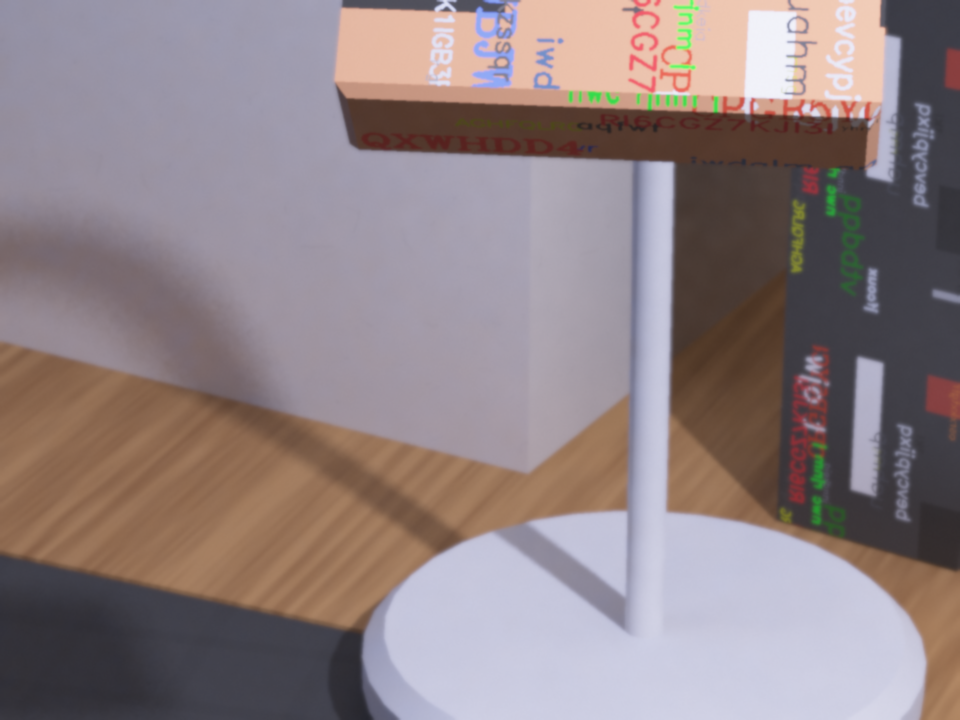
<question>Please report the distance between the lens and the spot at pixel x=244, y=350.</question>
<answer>Around 1.007 m</answer>
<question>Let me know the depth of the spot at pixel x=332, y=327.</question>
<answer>Around 0.989 m</answer>
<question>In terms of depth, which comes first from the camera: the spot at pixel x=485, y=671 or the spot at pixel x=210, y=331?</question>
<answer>The spot at pixel x=485, y=671</answer>
